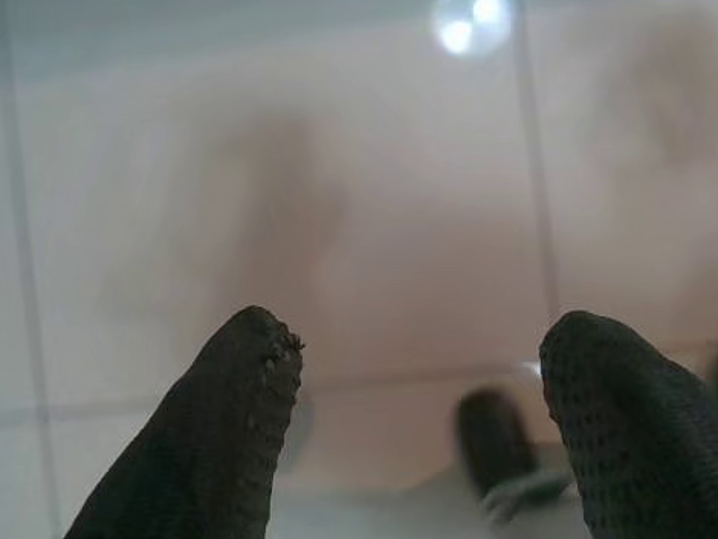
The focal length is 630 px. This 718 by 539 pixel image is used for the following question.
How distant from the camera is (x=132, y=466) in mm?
66

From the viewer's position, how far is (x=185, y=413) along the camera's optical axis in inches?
2.86

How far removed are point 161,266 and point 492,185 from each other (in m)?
0.402

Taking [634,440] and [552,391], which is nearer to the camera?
[634,440]

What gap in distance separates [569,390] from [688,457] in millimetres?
29

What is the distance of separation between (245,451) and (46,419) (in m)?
0.753

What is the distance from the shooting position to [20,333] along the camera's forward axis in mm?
736

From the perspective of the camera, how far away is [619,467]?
74 mm

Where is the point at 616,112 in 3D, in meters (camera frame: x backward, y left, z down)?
(-0.638, -0.265, -0.162)

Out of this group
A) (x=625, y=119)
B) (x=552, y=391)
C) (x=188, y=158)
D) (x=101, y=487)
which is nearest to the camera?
(x=101, y=487)

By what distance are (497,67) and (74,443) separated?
0.633 meters

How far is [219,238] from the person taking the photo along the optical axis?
76.6cm

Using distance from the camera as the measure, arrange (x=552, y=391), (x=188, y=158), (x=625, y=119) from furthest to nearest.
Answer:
(x=188, y=158), (x=625, y=119), (x=552, y=391)

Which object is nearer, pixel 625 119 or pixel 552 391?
pixel 552 391

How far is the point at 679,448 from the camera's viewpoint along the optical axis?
0.212 feet

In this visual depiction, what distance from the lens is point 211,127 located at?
0.791 m

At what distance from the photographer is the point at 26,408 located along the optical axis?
72.4 centimetres

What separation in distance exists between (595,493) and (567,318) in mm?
27

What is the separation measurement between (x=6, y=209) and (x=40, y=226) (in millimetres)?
48

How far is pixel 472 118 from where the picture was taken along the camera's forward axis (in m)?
0.658

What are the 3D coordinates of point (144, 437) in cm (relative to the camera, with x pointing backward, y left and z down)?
(-7.0, 2.5, 1.9)

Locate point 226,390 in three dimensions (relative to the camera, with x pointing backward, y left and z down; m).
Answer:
(-0.076, 0.017, 0.015)
